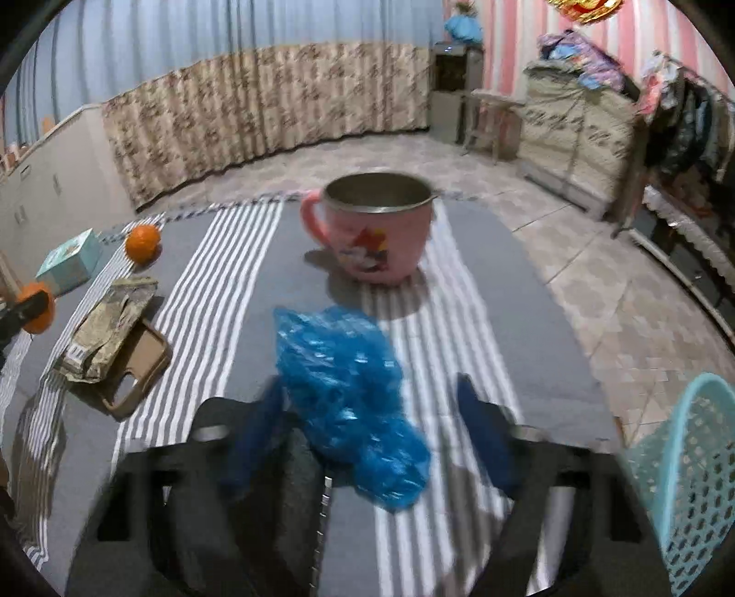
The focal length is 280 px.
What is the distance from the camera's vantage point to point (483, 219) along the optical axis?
0.291 m

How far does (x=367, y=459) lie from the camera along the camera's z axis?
110 millimetres

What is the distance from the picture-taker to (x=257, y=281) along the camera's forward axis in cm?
22.3

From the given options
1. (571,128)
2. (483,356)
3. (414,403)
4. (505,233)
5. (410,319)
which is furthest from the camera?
(571,128)

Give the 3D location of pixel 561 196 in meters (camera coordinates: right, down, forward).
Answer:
(1.352, -0.736, 1.546)

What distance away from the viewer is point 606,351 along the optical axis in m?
0.701

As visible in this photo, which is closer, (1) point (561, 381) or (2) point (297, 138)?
(1) point (561, 381)

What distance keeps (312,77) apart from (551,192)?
202.1 centimetres

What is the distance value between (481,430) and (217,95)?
7.615 ft

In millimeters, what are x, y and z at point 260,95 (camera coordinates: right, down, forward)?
(-820, -1558, 1612)

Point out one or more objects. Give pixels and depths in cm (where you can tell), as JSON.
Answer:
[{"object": "blue bag", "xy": [348, 404], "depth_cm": 10.6}, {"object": "basket", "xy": [689, 468]}, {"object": "pink cup", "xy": [377, 229], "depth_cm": 17.0}]

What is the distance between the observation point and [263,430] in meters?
0.078

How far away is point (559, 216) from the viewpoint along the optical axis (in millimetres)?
1326

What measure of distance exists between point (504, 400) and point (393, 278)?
0.369 feet

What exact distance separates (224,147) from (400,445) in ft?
7.636

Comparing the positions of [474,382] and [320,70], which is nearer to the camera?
[474,382]

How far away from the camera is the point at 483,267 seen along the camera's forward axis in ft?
0.761

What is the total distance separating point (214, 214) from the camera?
1.006 ft
